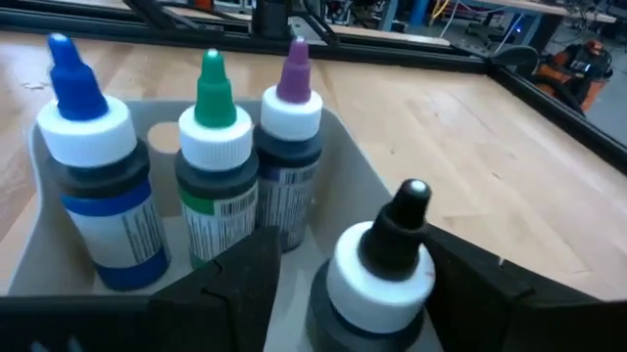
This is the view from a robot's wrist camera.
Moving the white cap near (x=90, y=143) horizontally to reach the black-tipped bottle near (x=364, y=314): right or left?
Right.
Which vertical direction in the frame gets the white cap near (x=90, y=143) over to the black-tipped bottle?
Down.
